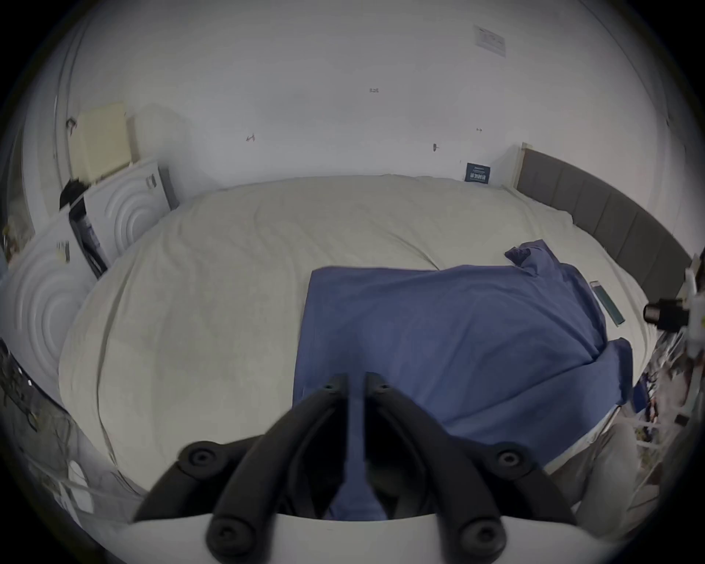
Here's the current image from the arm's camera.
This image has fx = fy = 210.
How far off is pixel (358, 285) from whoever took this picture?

Approximately 0.333 meters

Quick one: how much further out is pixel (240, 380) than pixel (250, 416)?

Approximately 0.032 meters

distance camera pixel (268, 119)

Approximately 0.796 meters

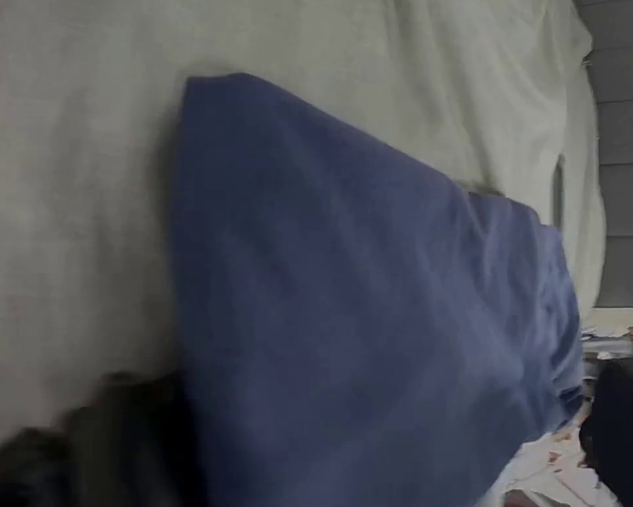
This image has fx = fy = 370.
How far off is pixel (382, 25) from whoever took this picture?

Approximately 0.140 meters

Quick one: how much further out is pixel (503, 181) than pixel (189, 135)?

Approximately 0.182 meters

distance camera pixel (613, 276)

Approximately 0.625 meters

